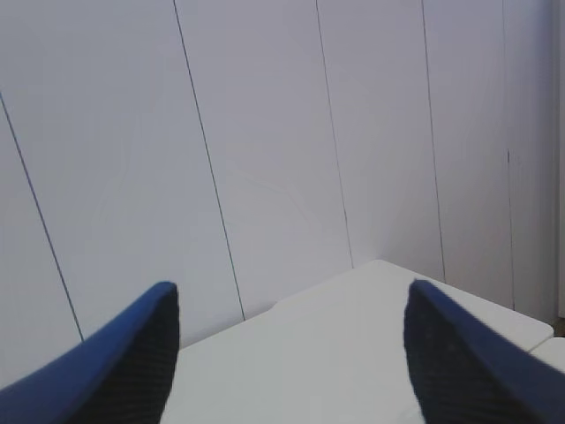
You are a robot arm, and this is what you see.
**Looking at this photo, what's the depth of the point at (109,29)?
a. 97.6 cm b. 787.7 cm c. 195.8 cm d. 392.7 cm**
a

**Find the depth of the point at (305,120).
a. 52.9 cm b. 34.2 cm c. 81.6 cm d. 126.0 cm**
d

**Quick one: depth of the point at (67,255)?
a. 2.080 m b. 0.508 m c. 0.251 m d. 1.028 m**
d

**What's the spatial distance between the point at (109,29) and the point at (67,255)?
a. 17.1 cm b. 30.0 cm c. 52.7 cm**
c

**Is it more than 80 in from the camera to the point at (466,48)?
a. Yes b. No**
b

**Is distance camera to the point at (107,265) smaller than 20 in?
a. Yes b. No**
b

